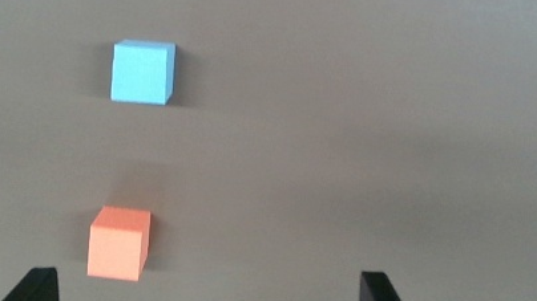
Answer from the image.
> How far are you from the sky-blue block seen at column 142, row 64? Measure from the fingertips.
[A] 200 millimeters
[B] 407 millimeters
[B]
